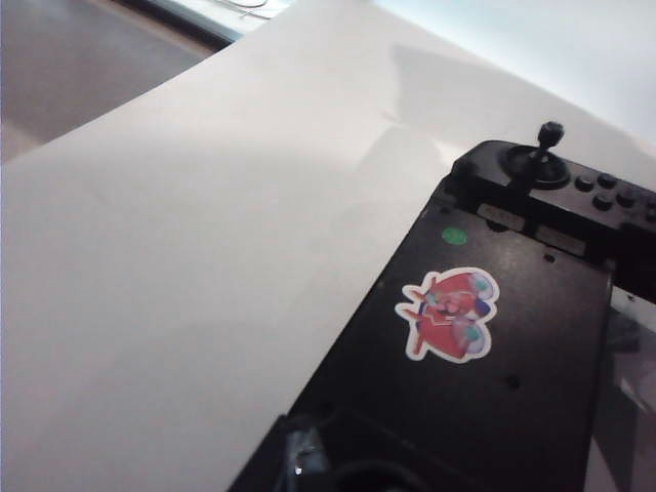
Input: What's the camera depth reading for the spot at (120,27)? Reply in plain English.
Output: 1.556 m or so.
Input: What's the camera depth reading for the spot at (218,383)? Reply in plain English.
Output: 0.158 m or so.
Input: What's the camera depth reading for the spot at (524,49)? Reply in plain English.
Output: 0.406 m or so.
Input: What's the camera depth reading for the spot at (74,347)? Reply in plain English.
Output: 0.153 m or so.
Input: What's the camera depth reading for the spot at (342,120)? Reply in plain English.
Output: 0.284 m or so.
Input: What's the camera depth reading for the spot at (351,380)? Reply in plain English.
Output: 0.141 m or so.
